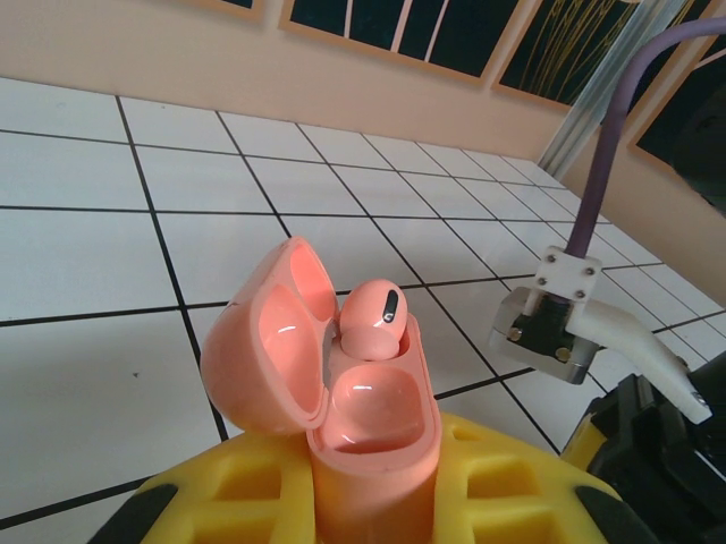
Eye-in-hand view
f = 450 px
### In the real world, how wide is the pink earbud?
[1] 1.5 centimeters [2] 3.2 centimeters
[1]

### Which one is more in the foreground, the salmon-pink charging case @ [371, 427] or the pink earbud?
[1] the pink earbud [2] the salmon-pink charging case
[2]

